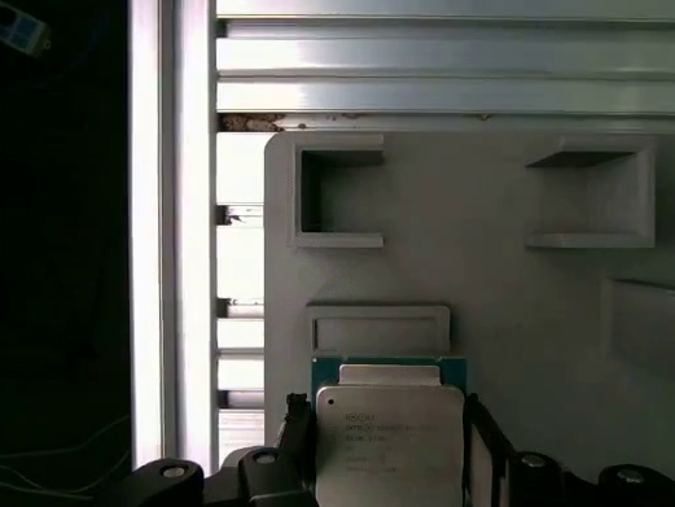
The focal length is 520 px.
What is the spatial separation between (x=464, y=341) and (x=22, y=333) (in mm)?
1114

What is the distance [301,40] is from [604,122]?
13.5cm

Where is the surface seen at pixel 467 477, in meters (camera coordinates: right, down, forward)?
(0.037, 0.063, 0.144)

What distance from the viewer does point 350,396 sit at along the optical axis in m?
0.15

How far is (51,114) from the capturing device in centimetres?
104.2

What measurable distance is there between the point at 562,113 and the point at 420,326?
0.11m

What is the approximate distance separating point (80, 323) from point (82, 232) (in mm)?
186

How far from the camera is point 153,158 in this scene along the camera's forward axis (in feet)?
0.72

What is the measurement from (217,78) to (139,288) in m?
0.10

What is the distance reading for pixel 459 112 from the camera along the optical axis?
217mm

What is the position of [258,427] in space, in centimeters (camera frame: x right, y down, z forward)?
(-3.4, 7.5, 22.4)

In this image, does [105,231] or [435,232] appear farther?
[105,231]

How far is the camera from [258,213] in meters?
0.22

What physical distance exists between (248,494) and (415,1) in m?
0.20

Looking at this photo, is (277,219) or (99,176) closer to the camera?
(277,219)

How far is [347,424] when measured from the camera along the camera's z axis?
14.7cm

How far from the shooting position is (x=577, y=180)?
0.684ft

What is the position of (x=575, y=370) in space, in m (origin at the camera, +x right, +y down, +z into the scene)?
(0.100, 0.049, 0.212)

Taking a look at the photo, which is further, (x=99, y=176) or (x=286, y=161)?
(x=99, y=176)

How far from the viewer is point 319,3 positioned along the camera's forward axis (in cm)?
21.7

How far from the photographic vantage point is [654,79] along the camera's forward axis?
0.21 m
